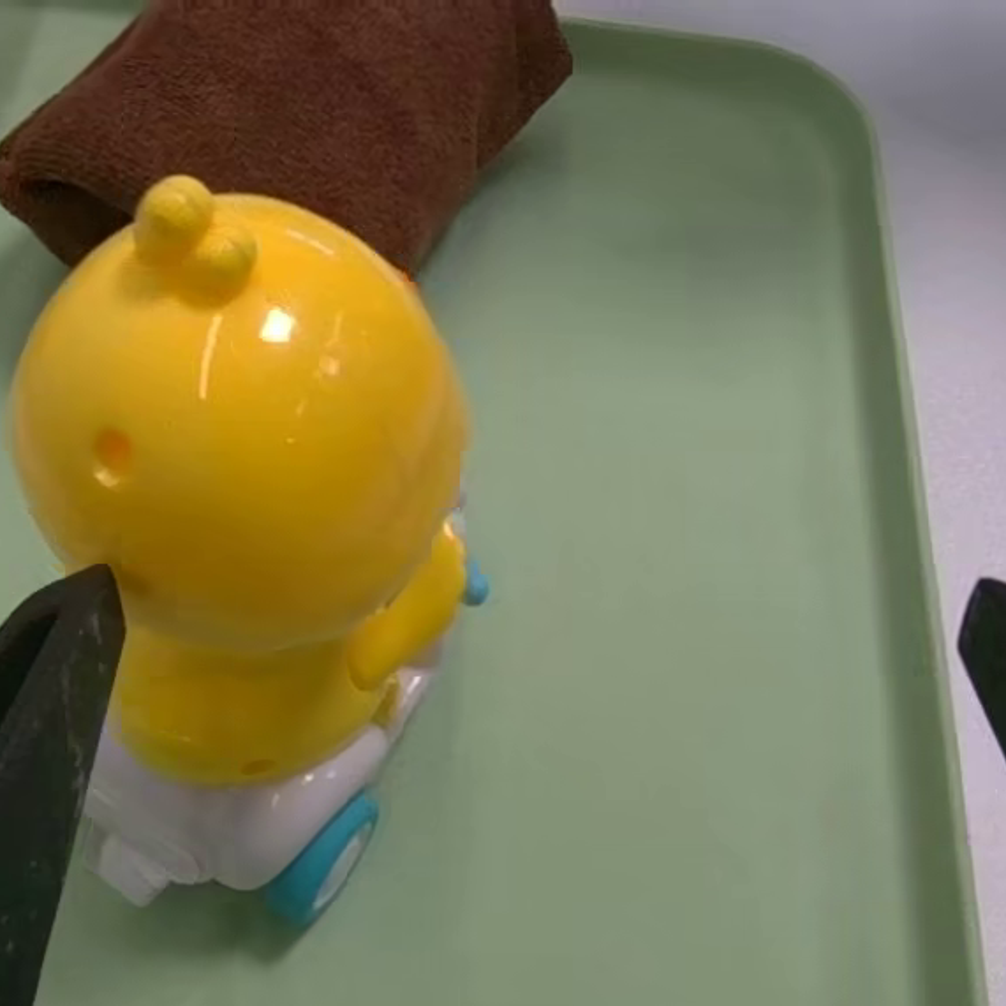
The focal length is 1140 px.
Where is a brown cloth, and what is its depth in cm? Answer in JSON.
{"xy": [330, 103], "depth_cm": 22.2}
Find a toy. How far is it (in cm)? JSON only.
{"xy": [236, 390], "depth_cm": 11.7}
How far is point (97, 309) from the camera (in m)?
0.12
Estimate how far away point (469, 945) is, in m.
0.20
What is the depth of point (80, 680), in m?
0.11
